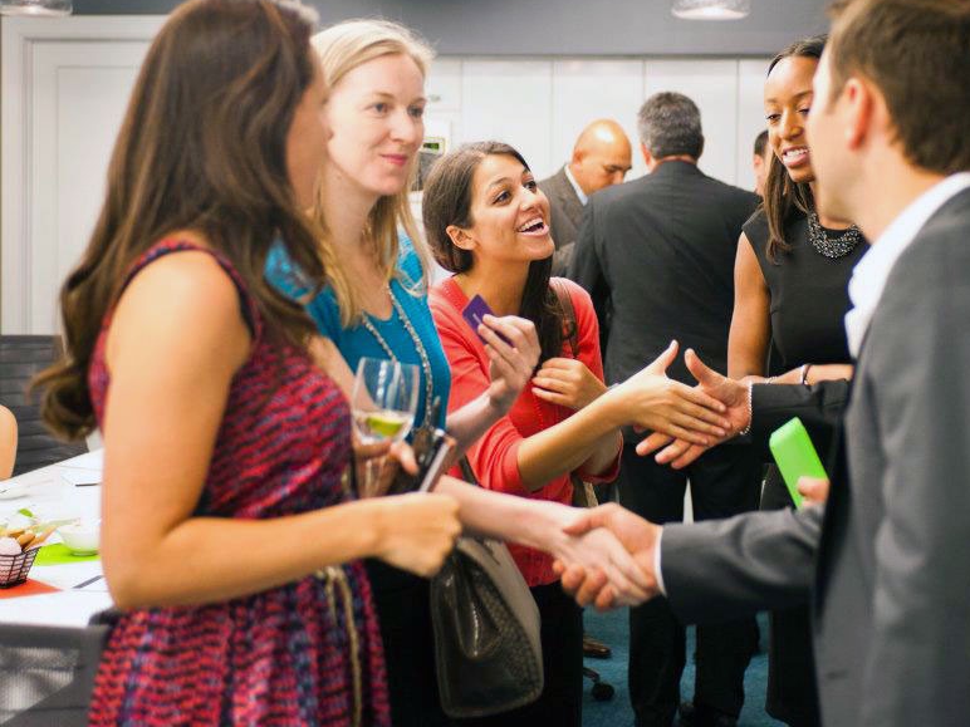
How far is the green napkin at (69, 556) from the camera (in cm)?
255.3
